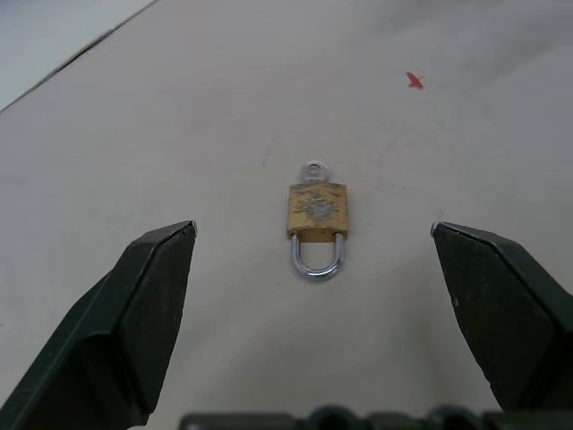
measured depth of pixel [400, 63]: 194 millimeters
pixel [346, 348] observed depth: 110 millimeters
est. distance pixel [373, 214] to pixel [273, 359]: 68 millimeters
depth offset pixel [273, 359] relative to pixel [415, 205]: -35 millimeters
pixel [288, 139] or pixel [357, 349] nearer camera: Pixel [357, 349]
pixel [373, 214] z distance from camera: 142 millimeters
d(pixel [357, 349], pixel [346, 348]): 3 millimeters
